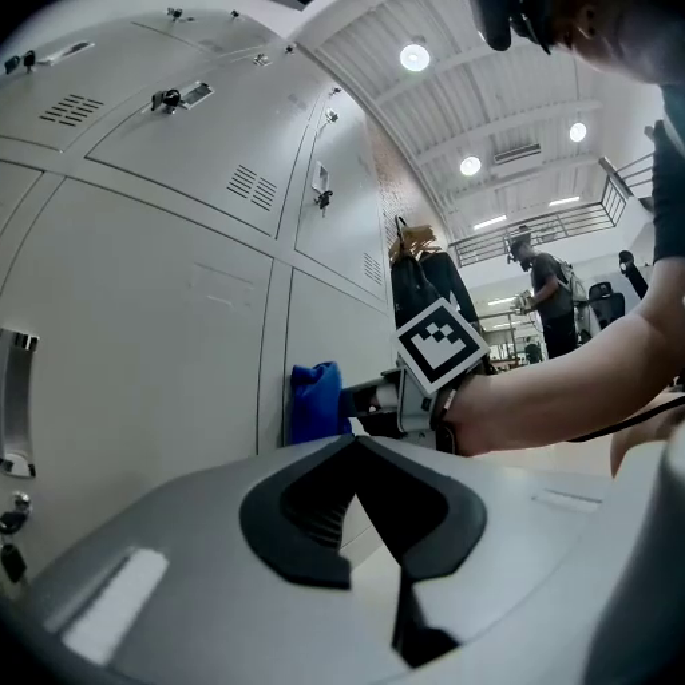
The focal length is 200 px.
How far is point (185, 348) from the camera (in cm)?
14.9
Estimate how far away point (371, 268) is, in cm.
43.9
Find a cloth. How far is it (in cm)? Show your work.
Pixel: (316, 403)
Edges: (290, 405), (342, 396)
Apparent size = √((342 − 290)² + (405 − 396)²) = 53 px
Actual size ≈ 5.6 cm
Depth = focal length × actual size / apparent size = 200 × 5.6 / 53 = 21.1 cm
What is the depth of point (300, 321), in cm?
25.9
